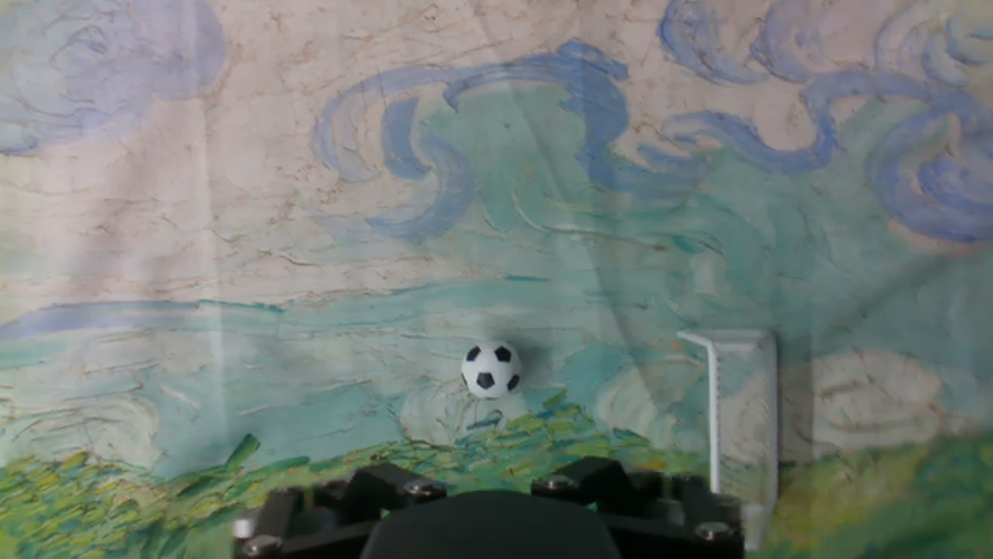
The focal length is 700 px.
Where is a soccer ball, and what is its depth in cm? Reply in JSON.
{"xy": [491, 364], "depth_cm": 38.6}
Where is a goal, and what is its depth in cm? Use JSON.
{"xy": [742, 406], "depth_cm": 42.3}
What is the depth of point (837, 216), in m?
0.423
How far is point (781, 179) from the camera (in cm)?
42.2
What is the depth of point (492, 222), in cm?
41.7
